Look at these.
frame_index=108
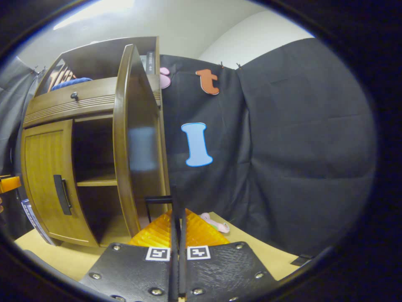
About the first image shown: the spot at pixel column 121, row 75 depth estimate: 10.3 centimetres
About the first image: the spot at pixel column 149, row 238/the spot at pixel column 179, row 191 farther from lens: the spot at pixel column 179, row 191
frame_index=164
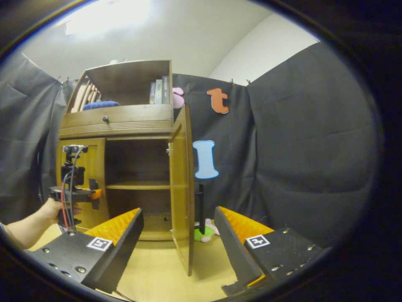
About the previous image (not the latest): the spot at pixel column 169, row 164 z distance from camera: 76.7 centimetres
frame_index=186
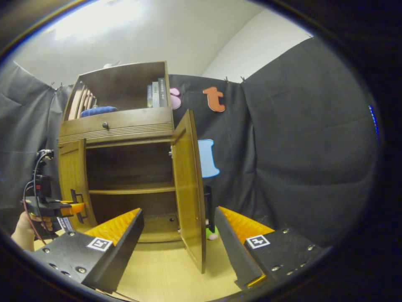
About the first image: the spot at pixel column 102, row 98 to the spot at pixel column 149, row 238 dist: 42.9 centimetres
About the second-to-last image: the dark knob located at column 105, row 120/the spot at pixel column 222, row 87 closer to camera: the dark knob located at column 105, row 120
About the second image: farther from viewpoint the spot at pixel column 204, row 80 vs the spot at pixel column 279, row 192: the spot at pixel column 204, row 80
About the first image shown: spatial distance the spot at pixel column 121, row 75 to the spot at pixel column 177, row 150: 70.1 centimetres
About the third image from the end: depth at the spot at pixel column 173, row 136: 79.6 centimetres
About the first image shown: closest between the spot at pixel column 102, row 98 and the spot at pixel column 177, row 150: the spot at pixel column 102, row 98
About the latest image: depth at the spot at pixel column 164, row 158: 84.3 centimetres
